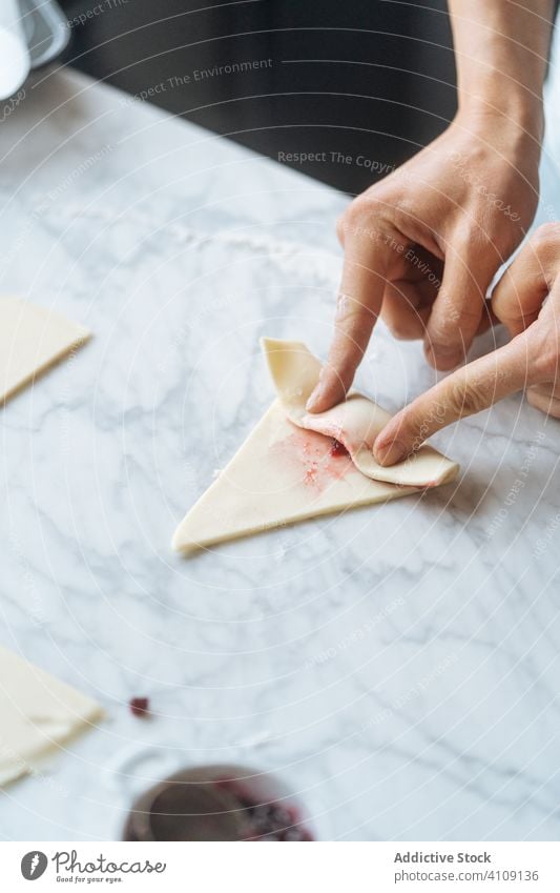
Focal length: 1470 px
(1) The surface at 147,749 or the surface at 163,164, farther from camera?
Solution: Farther: the surface at 163,164
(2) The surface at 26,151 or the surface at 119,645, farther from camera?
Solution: Farther: the surface at 26,151
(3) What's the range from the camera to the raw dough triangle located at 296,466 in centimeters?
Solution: Somewhere near 68.4 centimeters.
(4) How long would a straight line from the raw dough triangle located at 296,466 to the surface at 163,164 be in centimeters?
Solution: Best guess: 22.9 centimeters.
